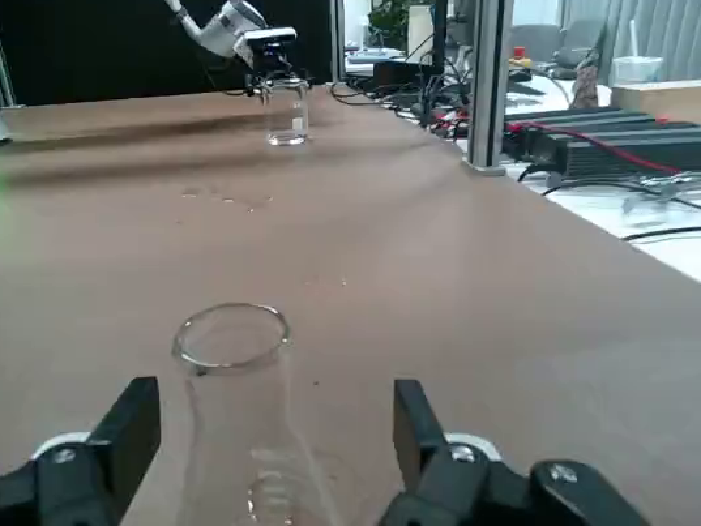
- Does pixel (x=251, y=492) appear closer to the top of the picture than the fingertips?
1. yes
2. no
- 2
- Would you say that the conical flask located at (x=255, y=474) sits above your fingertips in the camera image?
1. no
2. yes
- 1
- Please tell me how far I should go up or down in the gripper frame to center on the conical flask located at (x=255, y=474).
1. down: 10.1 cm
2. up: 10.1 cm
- 1
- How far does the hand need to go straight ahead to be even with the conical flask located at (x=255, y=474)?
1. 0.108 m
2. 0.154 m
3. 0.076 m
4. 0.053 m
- 1
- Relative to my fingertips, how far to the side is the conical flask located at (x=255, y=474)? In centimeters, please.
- Left: 2.0 cm
